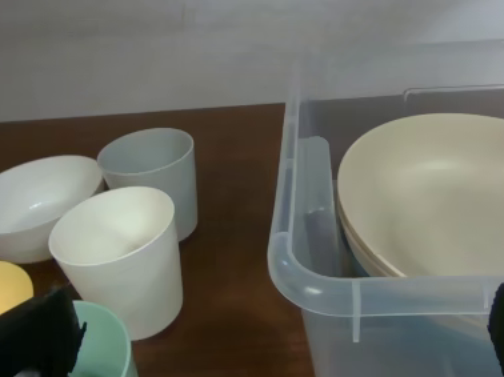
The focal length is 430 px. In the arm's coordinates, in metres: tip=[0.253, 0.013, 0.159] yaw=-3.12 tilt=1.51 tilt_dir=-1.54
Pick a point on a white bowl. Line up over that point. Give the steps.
White bowl: at (14, 207)
Going straight down, the gripper lands: below the image
Gap right in the image ≈ -0.273 m
Gap up in the image ≈ 0.264 m
Image right, in the arm's axes = (cos(yaw), sin(yaw)) = (cos(-3.12), sin(-3.12)) = (-1.000, -0.022)
Image up, in the arm's axes = (-sin(yaw), cos(yaw)) = (0.022, -1.000)
Move = gap right · image right + gap up · image up = -0.273 · (-1.000, -0.022) + 0.264 · (0.022, -1.000) = (0.279, -0.258) m
Goal = tip + move = (0.253, 0.013) + (0.279, -0.258) = (0.532, -0.245) m
Length of the move = √(0.279² + (-0.258)²) = 0.380 m
Lined up before the move (within 0.02 m)? 0.380 ≥ 0.02, so no
